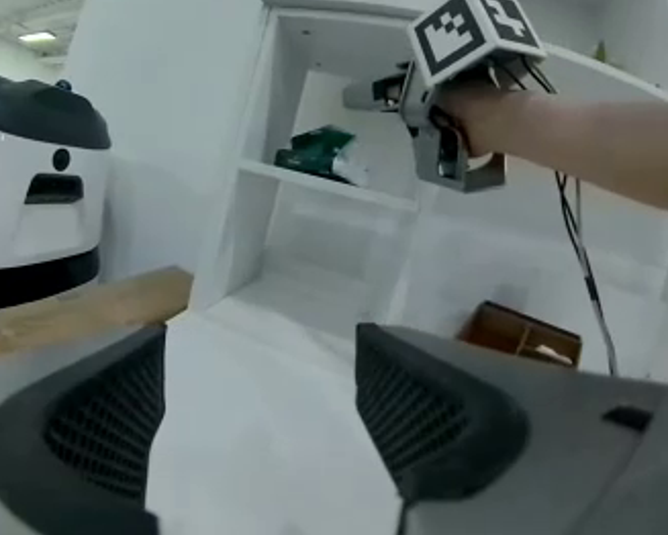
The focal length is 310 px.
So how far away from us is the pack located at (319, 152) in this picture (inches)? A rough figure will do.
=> 16 inches, roughly.
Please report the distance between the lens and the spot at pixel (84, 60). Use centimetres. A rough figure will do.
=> 75 centimetres or so.
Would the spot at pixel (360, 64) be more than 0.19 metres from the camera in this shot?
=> Yes
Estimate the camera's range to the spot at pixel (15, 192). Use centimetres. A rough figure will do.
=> 40 centimetres from the camera.
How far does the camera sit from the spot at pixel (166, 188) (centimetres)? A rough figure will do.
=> Estimated at 78 centimetres.
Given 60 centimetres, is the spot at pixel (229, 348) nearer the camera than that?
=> Yes
